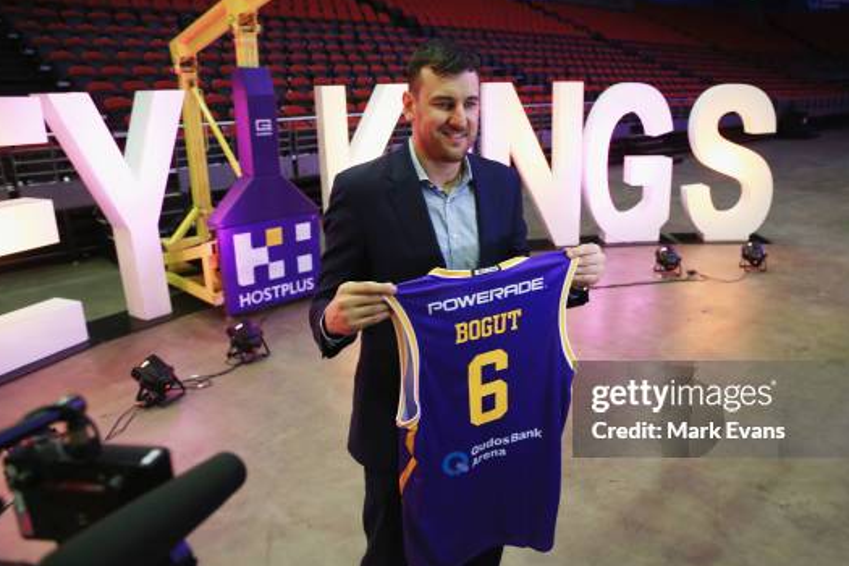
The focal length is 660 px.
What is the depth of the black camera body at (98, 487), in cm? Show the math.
Edges: (12, 500), (171, 456)
Physical size: about 22.4 cm
Apparent size = sqrt((171 - 12)^2 + (500 - 456)^2) = 165 px
Distance = focal length * physical size / apparent size = 660 * 22.4 / 165 = 89.6 cm
